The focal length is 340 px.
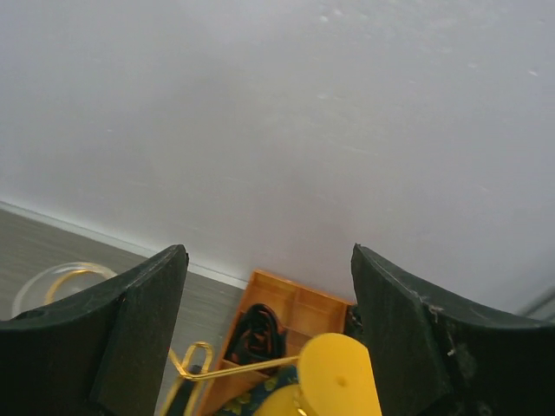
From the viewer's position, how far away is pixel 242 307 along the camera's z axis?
558mm

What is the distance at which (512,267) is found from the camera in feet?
1.61

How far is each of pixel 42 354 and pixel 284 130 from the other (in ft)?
1.32

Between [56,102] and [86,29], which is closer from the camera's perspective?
[86,29]

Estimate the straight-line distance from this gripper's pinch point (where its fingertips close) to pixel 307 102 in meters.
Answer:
0.30

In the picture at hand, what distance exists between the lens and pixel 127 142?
19.83 inches

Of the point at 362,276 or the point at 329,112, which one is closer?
the point at 362,276

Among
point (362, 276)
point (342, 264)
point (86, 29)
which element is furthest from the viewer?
point (342, 264)

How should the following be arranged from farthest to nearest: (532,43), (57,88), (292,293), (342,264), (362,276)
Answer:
1. (292,293)
2. (342,264)
3. (57,88)
4. (532,43)
5. (362,276)

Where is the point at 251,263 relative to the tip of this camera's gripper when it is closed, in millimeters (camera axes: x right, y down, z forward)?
(-37, 77, 471)

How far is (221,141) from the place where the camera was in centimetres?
46.7

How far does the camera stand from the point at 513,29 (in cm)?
31.3

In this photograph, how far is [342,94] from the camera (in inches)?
15.30

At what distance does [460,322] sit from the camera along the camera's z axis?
0.07m

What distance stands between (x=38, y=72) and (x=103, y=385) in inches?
20.70

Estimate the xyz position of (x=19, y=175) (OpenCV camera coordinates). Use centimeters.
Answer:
(-45.4, -6.5, 60.4)

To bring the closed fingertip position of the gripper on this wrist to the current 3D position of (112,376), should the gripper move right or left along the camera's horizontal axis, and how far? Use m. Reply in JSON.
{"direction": "left", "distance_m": 0.037}

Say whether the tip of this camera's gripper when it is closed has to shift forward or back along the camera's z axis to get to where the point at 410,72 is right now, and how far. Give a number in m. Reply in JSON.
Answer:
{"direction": "forward", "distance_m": 0.207}

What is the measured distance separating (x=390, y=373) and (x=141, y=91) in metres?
0.45

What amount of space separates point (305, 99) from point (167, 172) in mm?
245

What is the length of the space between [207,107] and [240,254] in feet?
0.89

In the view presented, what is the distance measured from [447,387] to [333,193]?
0.42 metres

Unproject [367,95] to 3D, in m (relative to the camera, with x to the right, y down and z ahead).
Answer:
(0.107, -0.131, 0.383)

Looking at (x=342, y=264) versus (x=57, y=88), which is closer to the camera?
(x=57, y=88)

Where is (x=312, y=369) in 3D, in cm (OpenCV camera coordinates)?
(3.1, 12.2, 26.3)

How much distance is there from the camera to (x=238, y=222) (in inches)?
22.02

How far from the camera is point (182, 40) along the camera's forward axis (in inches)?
15.38
